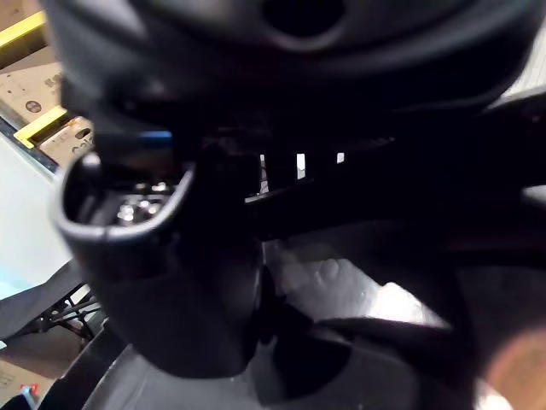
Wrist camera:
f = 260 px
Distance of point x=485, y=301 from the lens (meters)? It's about 0.068 meters away.
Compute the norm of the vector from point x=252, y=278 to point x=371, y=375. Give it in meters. Around 0.045 meters.
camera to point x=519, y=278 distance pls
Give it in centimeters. Somewhere near 6.5 centimeters.
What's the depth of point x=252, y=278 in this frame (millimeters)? Estimated at 77 millimeters.
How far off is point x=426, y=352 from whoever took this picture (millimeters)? About 72 millimeters.
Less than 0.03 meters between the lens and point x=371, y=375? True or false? False
